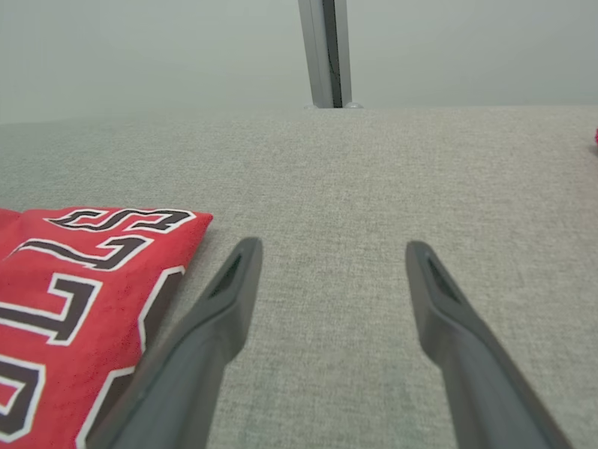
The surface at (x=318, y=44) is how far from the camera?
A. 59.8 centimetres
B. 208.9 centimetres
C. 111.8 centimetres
A
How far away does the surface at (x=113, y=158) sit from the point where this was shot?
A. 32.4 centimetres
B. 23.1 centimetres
A
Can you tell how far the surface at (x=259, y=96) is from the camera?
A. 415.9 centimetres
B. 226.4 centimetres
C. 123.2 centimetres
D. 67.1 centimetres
D
